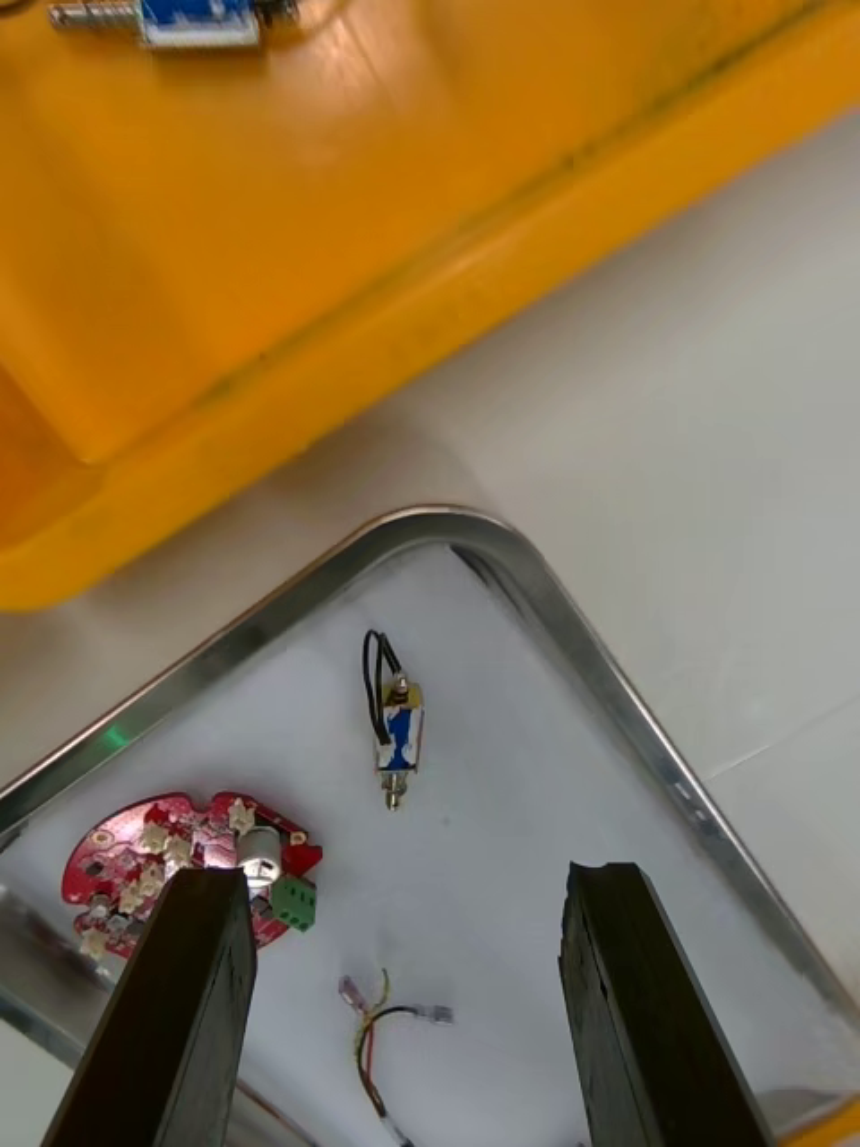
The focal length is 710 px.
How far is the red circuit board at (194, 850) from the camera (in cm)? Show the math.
Actual size ≈ 8.2 cm
Opposite edges: (78, 904), (277, 813)
Apparent size = √((277 − 78)² + (904 − 813)²) = 219 px
Depth = focal length × actual size / apparent size = 710 × 8.2 / 219 = 26.6 cm
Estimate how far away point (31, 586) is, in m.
0.165
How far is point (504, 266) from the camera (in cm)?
14.9
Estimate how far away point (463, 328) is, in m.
0.153
